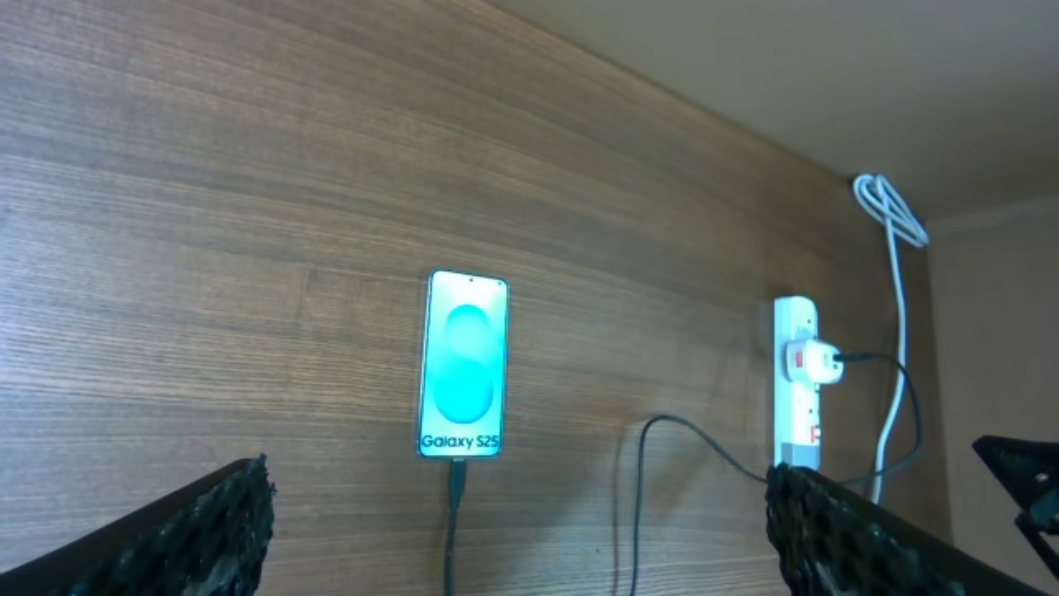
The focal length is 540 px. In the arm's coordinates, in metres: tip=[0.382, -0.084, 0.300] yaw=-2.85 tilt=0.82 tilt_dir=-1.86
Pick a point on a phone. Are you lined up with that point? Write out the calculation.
Phone: at (465, 328)
Where the gripper would land if lowered straight down: (293, 426)
Error right in the picture ≈ 0.122 m
Error up in the picture ≈ 0.077 m
Picture right, in the arm's axes = (cos(yaw), sin(yaw)) = (cos(-2.85), sin(-2.85)) = (-0.958, -0.287)
Picture up, in the arm's axes = (-sin(yaw), cos(yaw)) = (0.287, -0.958)
Move = error right × picture right + error up × picture up = 0.122 × (-0.958, -0.287) + 0.077 × (0.287, -0.958) = (-0.095, -0.109) m
Target = tip + move = (0.382, -0.084) + (-0.095, -0.109) = (0.287, -0.193) m
Distance to move = √((-0.095)² + (-0.109)²) = 0.145 m
Lined up (within 0.02 m)? 0.145 ≥ 0.02, so no
